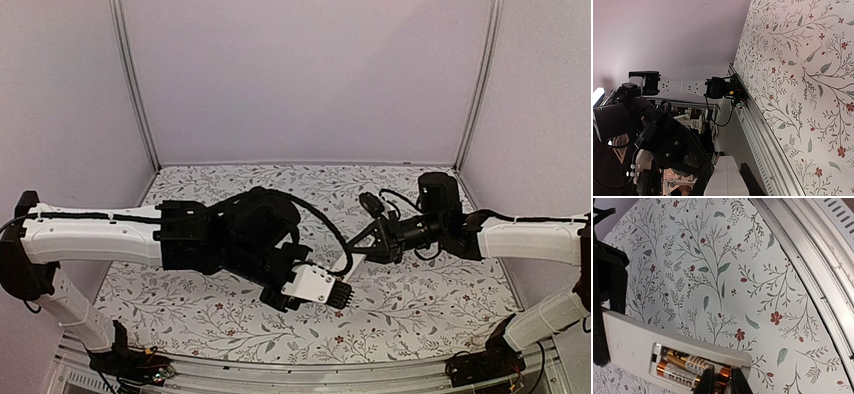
distance from fingertips to the metal rail @ (815, 251): 23.5 cm
L/R offset from the fingertips to the remote control @ (627, 333): left: 6.4 cm
the remote control @ (627, 333) forward separation from the jaw tips along the approach axis: 2.7 cm
